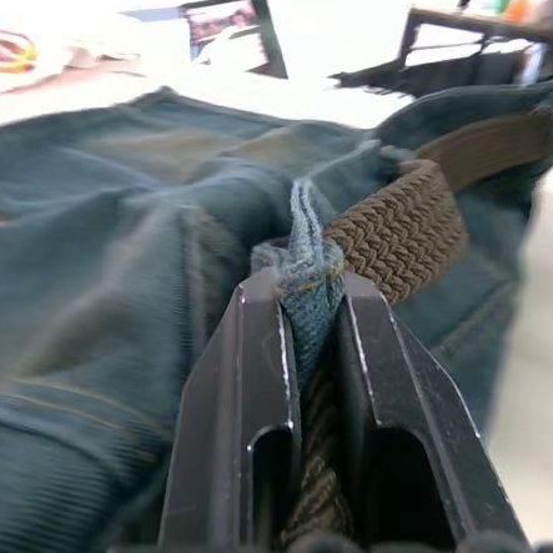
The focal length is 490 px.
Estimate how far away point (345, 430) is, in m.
0.066
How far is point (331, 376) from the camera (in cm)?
7.2
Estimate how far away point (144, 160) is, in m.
0.382
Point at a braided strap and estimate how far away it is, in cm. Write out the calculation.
Location: (401, 237)
Endpoints: (374, 194), (440, 275)
Apparent size = sqrt((440 - 374)**2 + (275 - 194)**2) = 104 px
Real size ~ 2.8 cm
Depth = focal length * real size / apparent size = 490 * 2.8 / 104 = 13.2 cm
